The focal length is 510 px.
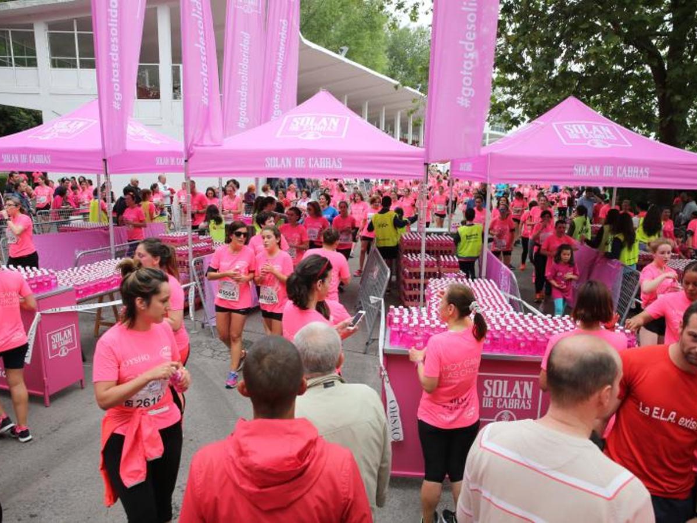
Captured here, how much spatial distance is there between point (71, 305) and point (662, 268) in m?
6.86

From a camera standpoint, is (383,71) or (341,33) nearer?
(341,33)

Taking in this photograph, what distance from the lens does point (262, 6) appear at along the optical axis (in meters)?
9.55

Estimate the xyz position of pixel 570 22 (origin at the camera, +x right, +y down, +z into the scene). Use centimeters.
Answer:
(542, -585, 1234)

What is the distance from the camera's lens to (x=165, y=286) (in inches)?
122

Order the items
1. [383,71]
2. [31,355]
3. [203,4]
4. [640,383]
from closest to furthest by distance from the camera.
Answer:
[640,383] < [31,355] < [203,4] < [383,71]

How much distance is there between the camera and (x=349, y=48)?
47.5m

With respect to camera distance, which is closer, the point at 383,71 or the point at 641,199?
the point at 641,199

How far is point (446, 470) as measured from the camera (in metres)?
3.45

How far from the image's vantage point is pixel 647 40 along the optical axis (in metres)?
12.5

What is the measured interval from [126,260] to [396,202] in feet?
59.3

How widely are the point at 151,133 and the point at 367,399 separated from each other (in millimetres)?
10345

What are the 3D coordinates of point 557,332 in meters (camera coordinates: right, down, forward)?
(1.83, 0.62, 4.41)

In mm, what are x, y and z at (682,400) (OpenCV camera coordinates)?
(1638, 680, 2457)

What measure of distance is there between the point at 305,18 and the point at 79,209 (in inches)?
1317

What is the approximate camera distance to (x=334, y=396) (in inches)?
92.5

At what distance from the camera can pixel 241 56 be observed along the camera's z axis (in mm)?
9256

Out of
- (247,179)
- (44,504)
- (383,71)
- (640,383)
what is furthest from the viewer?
(383,71)

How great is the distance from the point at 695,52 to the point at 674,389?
1323 centimetres

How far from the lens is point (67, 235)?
11.1 m

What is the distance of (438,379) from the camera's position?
3279 mm

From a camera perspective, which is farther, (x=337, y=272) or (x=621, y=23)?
(x=621, y=23)

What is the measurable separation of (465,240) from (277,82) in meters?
4.93
